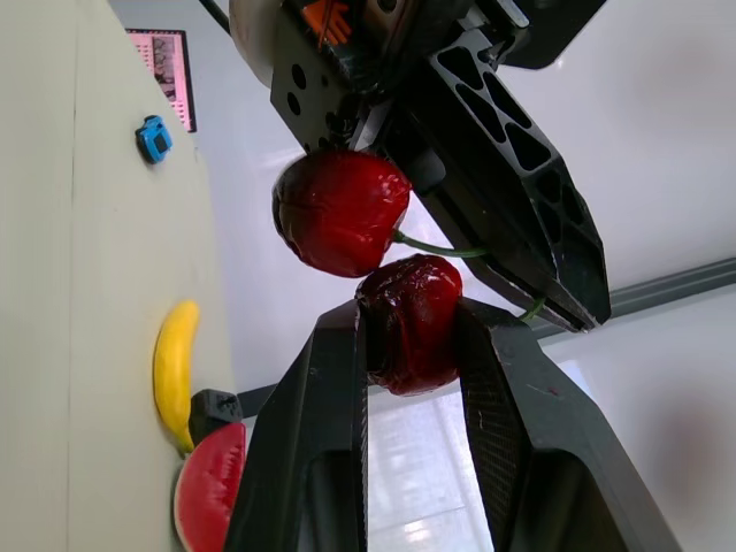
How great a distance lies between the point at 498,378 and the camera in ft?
0.224

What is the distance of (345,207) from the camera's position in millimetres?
94

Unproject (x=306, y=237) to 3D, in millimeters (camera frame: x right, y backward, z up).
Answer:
(-13, -97, 8)

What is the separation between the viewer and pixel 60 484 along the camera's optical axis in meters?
0.276

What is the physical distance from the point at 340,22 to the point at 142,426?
15.56 inches

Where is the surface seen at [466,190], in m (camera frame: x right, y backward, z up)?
(0.022, -0.101, 0.019)

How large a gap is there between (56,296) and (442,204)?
0.319 m

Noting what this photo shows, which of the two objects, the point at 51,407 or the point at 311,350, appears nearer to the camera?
the point at 311,350

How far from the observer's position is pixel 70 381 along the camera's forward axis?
0.311 metres

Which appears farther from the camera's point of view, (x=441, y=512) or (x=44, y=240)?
(x=441, y=512)

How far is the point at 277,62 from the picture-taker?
0.112 meters

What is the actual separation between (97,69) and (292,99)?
19.41 inches

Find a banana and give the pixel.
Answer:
(174, 366)

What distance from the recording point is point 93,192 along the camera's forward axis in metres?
0.410

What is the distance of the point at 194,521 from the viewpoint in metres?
0.393

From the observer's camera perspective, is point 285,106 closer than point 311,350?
No

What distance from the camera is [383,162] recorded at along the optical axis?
0.096 m

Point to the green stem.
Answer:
(438, 248)
